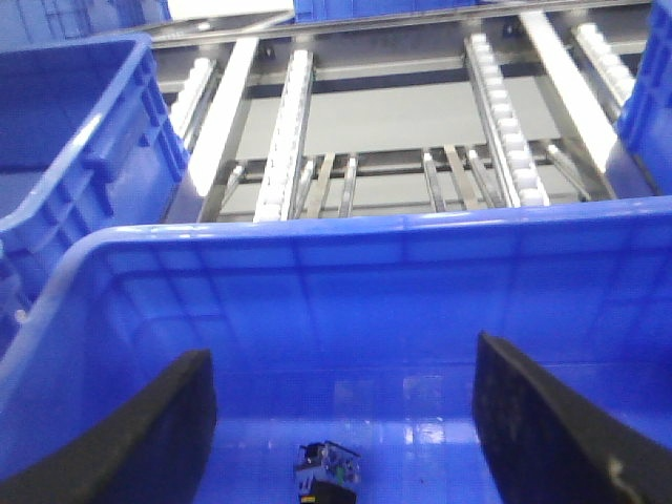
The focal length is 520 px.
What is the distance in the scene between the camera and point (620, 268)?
0.334 meters

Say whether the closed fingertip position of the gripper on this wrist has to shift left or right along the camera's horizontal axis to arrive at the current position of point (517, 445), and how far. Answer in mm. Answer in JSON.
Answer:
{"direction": "right", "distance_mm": 30}

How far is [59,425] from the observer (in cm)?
29.8

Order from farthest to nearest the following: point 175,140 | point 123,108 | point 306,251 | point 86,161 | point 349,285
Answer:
point 175,140, point 123,108, point 86,161, point 349,285, point 306,251

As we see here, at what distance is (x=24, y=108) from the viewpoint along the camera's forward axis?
2.120 ft

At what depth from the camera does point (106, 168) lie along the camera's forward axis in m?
0.453

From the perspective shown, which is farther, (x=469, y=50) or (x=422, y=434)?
(x=469, y=50)

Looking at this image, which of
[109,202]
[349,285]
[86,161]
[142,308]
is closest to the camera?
[349,285]

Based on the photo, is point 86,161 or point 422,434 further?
point 86,161

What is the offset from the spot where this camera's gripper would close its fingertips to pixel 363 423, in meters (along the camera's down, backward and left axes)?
(0.110, -0.285, -0.021)

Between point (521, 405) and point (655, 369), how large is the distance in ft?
1.269

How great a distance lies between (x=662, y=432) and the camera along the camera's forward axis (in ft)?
1.221

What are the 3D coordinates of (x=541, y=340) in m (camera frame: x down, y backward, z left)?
(0.076, -0.391, -0.157)

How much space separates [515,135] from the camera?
0.640 meters

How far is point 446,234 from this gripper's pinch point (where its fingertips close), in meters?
0.216

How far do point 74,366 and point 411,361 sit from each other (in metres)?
0.244

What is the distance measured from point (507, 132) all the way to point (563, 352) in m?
0.332

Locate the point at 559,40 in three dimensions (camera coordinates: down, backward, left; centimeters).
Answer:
(-30.6, -79.9, -34.7)

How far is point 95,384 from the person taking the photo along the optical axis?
13.20 inches

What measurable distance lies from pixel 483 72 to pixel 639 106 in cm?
27.7

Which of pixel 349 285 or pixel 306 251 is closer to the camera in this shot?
pixel 306 251

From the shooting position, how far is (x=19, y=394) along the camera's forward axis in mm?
270

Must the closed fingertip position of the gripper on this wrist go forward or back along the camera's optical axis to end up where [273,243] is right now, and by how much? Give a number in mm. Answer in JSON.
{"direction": "forward", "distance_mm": 213}

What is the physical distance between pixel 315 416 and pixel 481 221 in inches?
8.08

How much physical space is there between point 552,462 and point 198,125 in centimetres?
78.8

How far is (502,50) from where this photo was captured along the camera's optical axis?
906mm

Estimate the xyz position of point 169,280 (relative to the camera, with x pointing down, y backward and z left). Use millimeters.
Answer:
(28, -359, 113)
